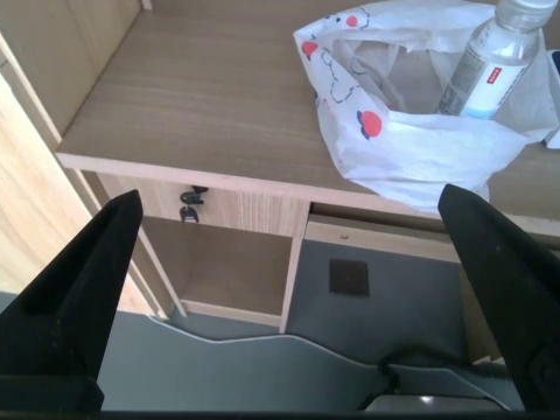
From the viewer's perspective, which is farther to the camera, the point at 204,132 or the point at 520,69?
the point at 204,132

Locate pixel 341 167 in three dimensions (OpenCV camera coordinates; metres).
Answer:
(0.069, -0.048, 0.439)

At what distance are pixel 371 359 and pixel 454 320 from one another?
28.1 cm

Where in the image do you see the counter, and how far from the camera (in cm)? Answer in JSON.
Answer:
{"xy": [207, 105], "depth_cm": 51.3}

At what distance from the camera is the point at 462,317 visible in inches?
44.98

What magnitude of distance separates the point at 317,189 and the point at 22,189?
443mm

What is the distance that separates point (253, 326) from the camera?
109.6cm

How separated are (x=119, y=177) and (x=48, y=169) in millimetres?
97

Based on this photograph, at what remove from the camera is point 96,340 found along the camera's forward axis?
0.092 meters

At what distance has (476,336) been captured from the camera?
1041 mm

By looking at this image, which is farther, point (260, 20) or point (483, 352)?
point (483, 352)

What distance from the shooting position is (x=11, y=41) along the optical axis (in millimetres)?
366

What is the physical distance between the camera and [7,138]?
45.0 cm

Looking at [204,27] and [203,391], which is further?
[203,391]

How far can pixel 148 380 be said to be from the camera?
3.283 ft

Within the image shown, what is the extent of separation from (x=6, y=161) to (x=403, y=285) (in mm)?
1061

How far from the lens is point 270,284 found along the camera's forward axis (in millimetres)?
1016

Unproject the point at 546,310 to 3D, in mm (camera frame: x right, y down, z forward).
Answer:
(57, 22, 85)
